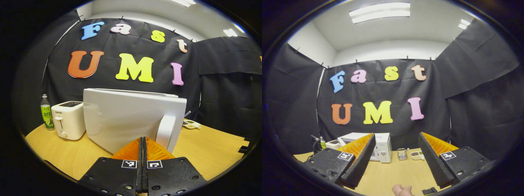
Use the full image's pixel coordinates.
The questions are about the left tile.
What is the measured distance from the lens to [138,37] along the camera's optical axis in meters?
0.70

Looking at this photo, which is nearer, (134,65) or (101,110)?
(101,110)

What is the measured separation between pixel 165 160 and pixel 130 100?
12.9 cm

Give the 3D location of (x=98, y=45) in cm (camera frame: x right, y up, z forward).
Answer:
(-32.0, 53.7, 61.5)

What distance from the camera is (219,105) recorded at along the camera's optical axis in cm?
65.3

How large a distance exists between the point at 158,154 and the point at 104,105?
166mm

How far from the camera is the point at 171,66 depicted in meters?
0.77

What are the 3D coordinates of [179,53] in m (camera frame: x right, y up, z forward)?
(0.538, 0.606, 0.789)

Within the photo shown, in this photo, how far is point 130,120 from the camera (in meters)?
0.17

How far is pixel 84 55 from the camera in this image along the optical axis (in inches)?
23.11

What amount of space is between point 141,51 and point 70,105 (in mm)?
750

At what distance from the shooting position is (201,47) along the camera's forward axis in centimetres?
70.9

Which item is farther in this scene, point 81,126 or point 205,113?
point 205,113

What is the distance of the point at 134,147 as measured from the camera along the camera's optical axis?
10.6 cm

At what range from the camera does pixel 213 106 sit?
69.2 cm

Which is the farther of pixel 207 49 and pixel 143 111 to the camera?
pixel 207 49

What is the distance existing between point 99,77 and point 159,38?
81.7cm

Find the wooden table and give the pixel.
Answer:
[61,152]
